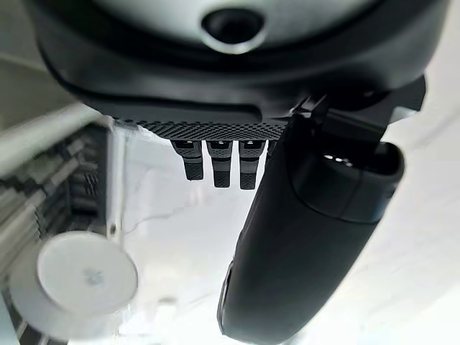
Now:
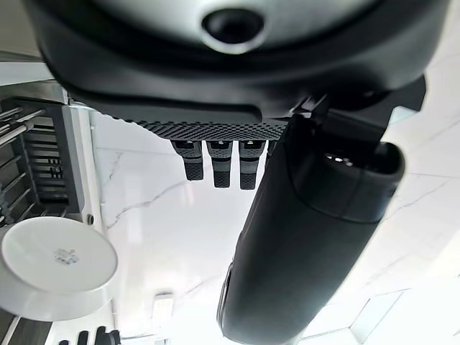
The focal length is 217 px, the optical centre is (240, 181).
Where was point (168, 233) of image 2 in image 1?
[181, 244]
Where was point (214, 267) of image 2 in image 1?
[219, 280]
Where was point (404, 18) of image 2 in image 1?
on the gripper
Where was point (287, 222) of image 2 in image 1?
on the gripper
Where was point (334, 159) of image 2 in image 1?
on the gripper
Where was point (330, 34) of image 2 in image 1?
on the gripper
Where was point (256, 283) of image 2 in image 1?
on the gripper
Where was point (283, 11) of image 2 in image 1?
on the gripper
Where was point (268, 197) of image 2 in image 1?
on the gripper
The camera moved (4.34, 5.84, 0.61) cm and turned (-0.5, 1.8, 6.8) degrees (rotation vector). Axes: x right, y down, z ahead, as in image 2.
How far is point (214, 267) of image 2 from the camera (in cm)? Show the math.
In image 1: (219, 280)
Lens distortion: small
Without the rotation = (219, 280) rotated by (0.5, -1.8, -6.8) degrees = (224, 280)
Shift in y = 280 - 267 = 13 px
Pixels from centre = 280 - 181 = 99 px
Depth = (focal length * move down - pixels from centre * move ahead) / shift = (217 * 5.84 - 99 * 0.61) / 13 = (1267.28 - 60.39) / 13 = 1206.89 / 13 = 92.8 cm
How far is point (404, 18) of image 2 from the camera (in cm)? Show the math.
In image 1: it moves with the camera, so can't triangulate
Depth: about 3.9 cm
